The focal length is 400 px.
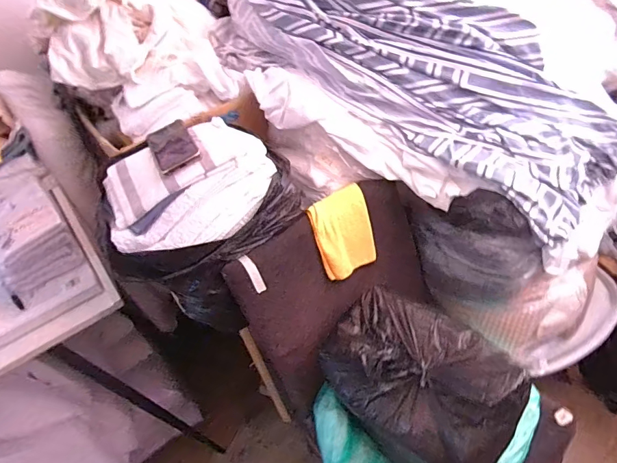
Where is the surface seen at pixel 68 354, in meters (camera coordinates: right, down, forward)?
(-0.610, 0.314, 1.090)

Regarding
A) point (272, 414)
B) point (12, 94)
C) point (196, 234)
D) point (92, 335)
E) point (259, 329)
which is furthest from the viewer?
point (272, 414)

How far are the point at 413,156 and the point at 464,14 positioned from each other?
28.7cm

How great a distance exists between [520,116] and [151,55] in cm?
78.7

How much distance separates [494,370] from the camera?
63.8 cm

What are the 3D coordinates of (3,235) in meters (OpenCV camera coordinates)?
(-0.625, 0.009, 0.892)

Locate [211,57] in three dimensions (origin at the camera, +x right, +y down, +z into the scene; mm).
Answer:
(-217, -396, 942)

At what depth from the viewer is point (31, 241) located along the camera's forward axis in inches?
34.30

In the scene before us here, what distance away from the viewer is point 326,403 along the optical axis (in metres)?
0.867

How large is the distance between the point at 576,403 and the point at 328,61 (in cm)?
122.4

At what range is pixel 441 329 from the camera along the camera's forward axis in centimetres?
75.3

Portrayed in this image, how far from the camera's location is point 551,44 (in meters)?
1.205

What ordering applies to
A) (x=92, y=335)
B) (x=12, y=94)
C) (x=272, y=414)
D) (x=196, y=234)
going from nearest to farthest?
1. (x=196, y=234)
2. (x=12, y=94)
3. (x=92, y=335)
4. (x=272, y=414)

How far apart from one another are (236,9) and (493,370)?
93.9cm

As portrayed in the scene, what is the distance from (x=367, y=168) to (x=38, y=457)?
3.419 feet

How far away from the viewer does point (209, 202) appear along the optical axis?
73.8 cm

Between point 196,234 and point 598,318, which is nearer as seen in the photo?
point 196,234

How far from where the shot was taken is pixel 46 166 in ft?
3.306

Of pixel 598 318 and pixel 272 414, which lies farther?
pixel 272 414

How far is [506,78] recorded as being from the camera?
0.777 m

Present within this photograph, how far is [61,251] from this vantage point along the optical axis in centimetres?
92.0

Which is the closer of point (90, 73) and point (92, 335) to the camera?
point (90, 73)

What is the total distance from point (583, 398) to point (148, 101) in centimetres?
146.0
